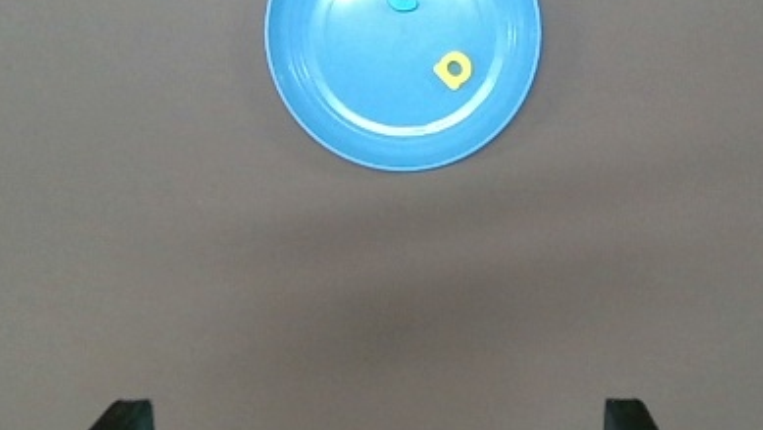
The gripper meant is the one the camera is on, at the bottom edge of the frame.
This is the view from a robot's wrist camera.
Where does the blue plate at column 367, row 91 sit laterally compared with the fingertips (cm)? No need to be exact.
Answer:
left: 4 centimetres
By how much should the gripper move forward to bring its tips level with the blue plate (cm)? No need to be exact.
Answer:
41 centimetres
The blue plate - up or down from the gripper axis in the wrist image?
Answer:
up
